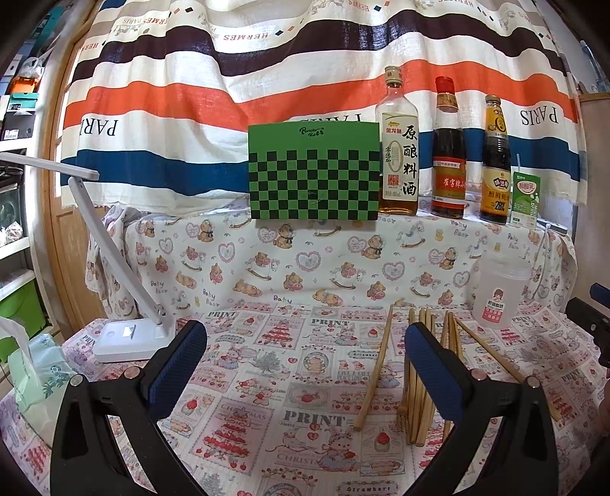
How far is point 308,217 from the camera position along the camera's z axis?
12.18 inches

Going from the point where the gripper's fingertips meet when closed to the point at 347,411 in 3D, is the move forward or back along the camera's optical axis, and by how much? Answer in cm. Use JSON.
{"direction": "forward", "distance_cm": 4.4}

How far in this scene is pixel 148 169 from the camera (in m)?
0.32

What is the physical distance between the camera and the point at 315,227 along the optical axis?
33.2 cm

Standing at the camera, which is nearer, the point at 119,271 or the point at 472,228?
the point at 119,271

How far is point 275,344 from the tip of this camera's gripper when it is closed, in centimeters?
17.0

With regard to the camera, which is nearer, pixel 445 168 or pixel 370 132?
pixel 370 132

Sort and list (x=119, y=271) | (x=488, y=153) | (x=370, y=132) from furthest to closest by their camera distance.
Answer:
(x=488, y=153) > (x=370, y=132) > (x=119, y=271)

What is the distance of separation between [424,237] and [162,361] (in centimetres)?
34.9

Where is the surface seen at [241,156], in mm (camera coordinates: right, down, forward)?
(-106, -166, 361)

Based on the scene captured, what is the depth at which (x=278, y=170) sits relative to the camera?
0.29 m

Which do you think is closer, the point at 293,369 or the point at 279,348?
the point at 293,369

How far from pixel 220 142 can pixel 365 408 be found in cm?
41.3

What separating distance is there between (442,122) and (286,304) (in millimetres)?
409

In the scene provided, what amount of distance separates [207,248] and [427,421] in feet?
1.25

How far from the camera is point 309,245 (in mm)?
339

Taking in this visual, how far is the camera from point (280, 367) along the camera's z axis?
236mm

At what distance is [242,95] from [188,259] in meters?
0.30

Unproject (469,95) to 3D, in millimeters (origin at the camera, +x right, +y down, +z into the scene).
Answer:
(303, -291, 270)

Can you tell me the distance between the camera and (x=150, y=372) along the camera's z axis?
0.06 metres

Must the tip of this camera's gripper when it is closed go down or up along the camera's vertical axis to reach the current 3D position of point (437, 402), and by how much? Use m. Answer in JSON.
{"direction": "down", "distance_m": 0.020}

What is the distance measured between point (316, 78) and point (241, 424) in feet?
1.54

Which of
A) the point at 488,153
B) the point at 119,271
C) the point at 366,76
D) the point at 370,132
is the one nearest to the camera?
the point at 119,271

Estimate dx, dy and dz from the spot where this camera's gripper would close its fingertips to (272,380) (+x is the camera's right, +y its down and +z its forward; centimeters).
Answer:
(-3.2, 9.6, 8.5)

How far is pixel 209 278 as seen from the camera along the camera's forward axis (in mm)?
374

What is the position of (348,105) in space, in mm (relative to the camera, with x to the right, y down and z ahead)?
(85, -283, 375)

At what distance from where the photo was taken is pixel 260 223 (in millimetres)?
337
